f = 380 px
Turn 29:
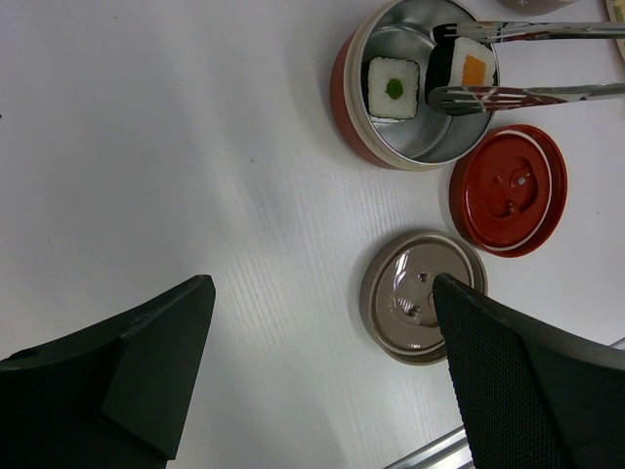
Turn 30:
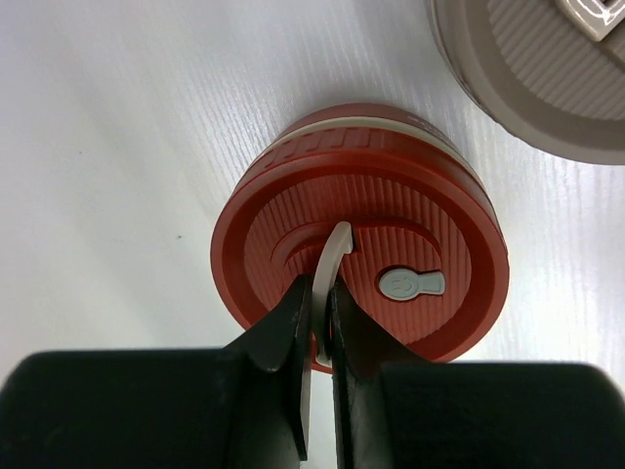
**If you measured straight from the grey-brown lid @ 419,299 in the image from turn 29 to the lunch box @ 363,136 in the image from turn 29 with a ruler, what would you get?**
15.7 cm

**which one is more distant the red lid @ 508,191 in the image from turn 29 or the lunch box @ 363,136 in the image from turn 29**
the red lid

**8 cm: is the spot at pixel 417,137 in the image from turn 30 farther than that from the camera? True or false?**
true

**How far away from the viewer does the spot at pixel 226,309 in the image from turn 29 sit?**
28.4 cm

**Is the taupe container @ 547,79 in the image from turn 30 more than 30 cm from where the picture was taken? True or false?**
false

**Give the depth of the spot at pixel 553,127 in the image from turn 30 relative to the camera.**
11.3 cm

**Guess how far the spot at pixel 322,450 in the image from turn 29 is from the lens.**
32.6 cm

